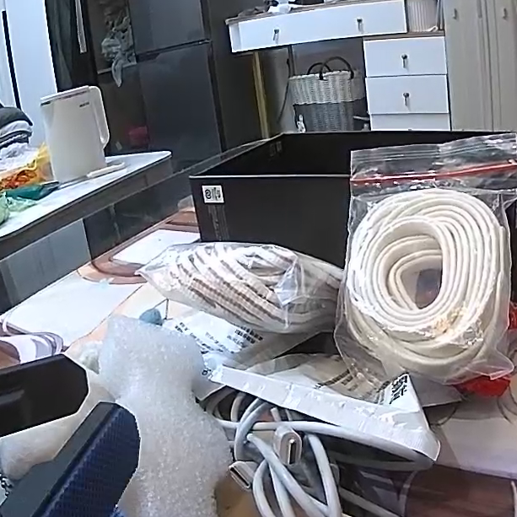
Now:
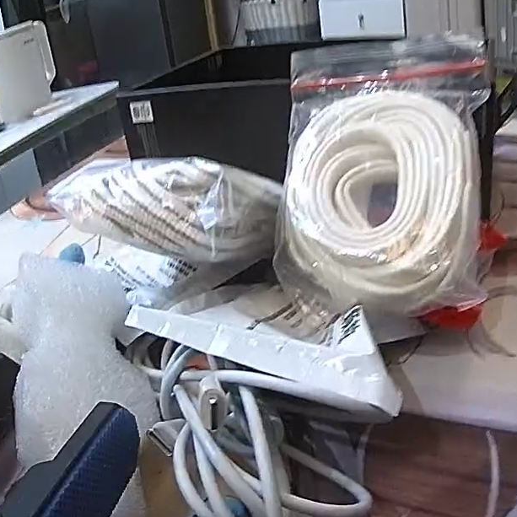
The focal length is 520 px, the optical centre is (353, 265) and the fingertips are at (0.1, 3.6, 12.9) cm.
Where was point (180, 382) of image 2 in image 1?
[253, 431]
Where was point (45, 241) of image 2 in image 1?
[114, 302]
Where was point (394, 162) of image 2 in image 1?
[439, 252]
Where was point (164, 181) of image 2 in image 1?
[244, 262]
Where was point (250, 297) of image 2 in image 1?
[313, 364]
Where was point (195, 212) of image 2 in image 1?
[272, 291]
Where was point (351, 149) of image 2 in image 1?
[402, 240]
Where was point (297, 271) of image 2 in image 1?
[354, 344]
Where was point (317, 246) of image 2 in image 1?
[372, 323]
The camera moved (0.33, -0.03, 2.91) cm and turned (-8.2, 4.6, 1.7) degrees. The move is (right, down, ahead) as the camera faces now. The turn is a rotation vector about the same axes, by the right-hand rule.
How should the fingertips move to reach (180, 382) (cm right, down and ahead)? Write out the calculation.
In image 1: (253, 431)
Lens distortion: too large to triangulate
Depth by eye ≈ 13.2 cm
Right of the camera ≈ -4.7 cm
Down from the camera ≈ 3.1 cm
Offset = (right, down, depth) - fingertips = (-4.7, 3.1, 13.2) - (0.1, 3.6, 12.9) = (-4.8, -0.5, 0.3) cm
Between the fingers? maybe
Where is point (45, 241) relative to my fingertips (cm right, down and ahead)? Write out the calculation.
In image 1: (114, 302)
Lens distortion: too large to triangulate
Depth by eye ≈ 26.3 cm
Right of the camera ≈ -17.9 cm
Down from the camera ≈ -1.4 cm
Offset = (right, down, depth) - fingertips = (-17.9, -1.4, 26.3) - (0.1, 3.6, 12.9) = (-18.0, -5.0, 13.4) cm
Between the fingers? no
